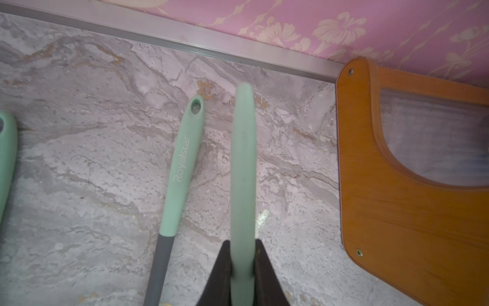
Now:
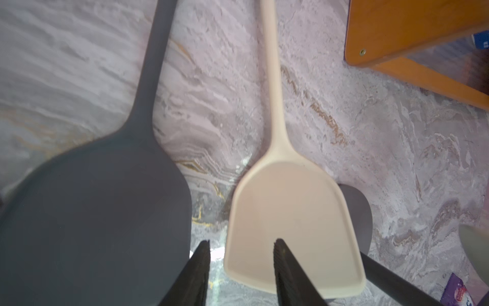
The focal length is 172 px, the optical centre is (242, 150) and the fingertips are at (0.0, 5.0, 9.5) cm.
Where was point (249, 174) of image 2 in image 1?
out of view
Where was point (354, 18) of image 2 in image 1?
[346, 209]
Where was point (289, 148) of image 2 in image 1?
out of view
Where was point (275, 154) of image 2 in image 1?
out of view
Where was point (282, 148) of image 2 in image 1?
out of view
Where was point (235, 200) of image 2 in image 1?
out of view
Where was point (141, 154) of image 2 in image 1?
out of view
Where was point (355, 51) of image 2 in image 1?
[352, 245]
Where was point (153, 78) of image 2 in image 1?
out of view
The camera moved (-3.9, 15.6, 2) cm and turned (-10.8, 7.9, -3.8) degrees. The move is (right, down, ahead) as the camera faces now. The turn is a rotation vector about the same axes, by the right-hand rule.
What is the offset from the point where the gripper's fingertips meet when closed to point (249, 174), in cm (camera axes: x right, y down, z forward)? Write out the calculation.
In image 1: out of view, so can't triangulate
Depth ≈ 14.9 cm
Right of the camera = (x - centre x) * depth / focal length = (249 - 242) * 14.9 / 172 = 0.6 cm
Down from the camera = (y - centre y) * depth / focal length = (174 - 150) * 14.9 / 172 = 2.1 cm
Offset = (right, down, depth) - fingertips = (0.6, 2.1, 14.9) - (0.0, 5.0, 9.5) = (0.6, -2.9, 5.4) cm
Is that point where the fingertips would close? no
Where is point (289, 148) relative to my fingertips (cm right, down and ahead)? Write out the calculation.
In image 1: out of view, so can't triangulate
Depth ≈ 15.4 cm
Right of the camera = (x - centre x) * depth / focal length = (289 - 242) * 15.4 / 172 = 4.2 cm
Down from the camera = (y - centre y) * depth / focal length = (148 - 150) * 15.4 / 172 = -0.2 cm
Offset = (right, down, depth) - fingertips = (4.2, -0.2, 15.4) - (0.0, 5.0, 9.5) = (4.2, -5.2, 5.9) cm
Is that point where the fingertips would close? no
